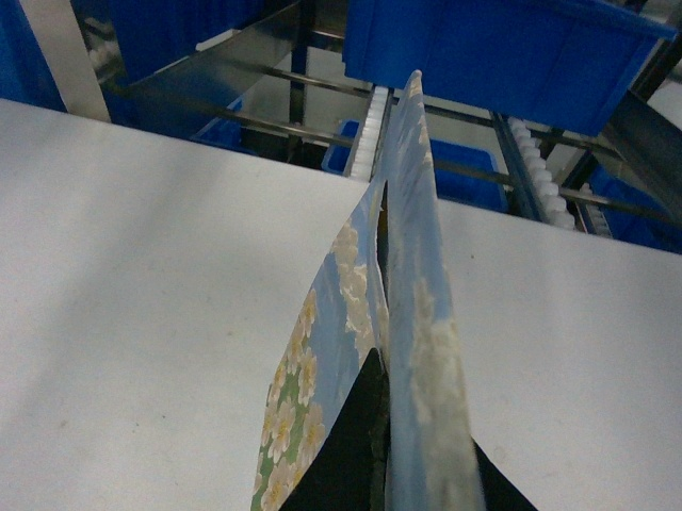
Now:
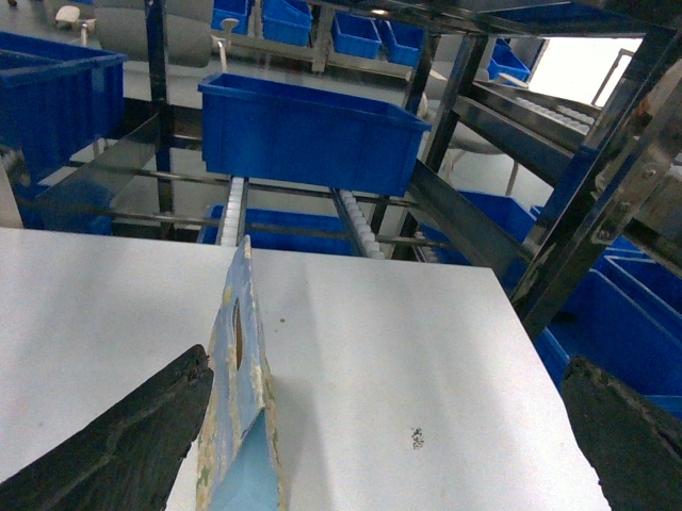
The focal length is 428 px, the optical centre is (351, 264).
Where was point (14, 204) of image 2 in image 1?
[99, 91]
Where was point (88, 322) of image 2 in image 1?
[157, 268]
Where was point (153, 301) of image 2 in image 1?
[247, 251]
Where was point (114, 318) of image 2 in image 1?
[191, 269]
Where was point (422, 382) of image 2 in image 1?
[660, 479]
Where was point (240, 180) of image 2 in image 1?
[384, 91]
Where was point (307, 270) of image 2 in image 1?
[471, 232]
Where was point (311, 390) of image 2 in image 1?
hidden
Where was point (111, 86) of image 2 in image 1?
out of view
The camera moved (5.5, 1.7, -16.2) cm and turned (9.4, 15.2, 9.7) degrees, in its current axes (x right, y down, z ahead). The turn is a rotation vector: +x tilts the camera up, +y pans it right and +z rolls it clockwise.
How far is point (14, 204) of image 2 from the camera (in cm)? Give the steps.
Match in image 1: (99, 91)
Lens distortion: small
Corrected for the turn = (99, 91) rotated by (-9.4, -15.2, -9.7) degrees = (-95, 201)
Shift in x = -95 − 14 = -109 px
Pixels from centre = -95 − 351 = -446 px
Depth = (focal length × move right − pixels from centre × move ahead) / shift = (428 × 5.5 − (-446) × (-16.2)) / (-109) = (2354 − 7225.2) / (-109) = -4871.2 / (-109) = 44.7 cm
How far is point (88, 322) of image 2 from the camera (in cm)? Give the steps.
Match in image 1: (157, 268)
Lens distortion: small
Corrected for the turn = (157, 268) rotated by (-9.4, -15.2, -9.7) degrees = (1, 397)
Shift in x = 1 − 88 = -87 px
Pixels from centre = 1 − 351 = -350 px
Depth = (focal length × move right − pixels from centre × move ahead) / shift = (428 × 5.5 − (-350) × (-16.2)) / (-87) = (2354 − 5670) / (-87) = -3316 / (-87) = 38.1 cm
